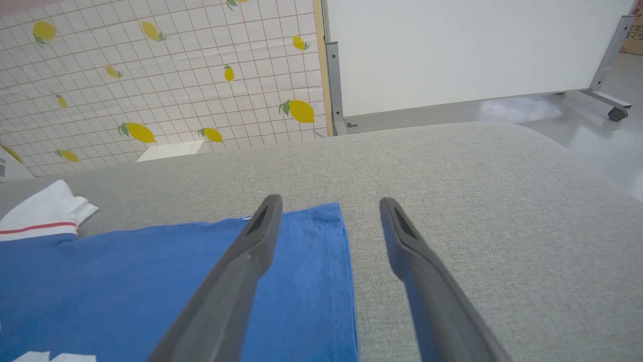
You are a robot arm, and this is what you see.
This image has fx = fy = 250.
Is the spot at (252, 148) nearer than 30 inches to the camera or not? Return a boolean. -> True
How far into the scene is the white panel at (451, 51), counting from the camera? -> 36.1 inches.
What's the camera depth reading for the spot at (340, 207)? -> 10.2 inches.
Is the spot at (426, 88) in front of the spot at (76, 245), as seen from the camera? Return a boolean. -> False
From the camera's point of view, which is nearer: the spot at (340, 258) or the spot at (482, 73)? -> The spot at (340, 258).
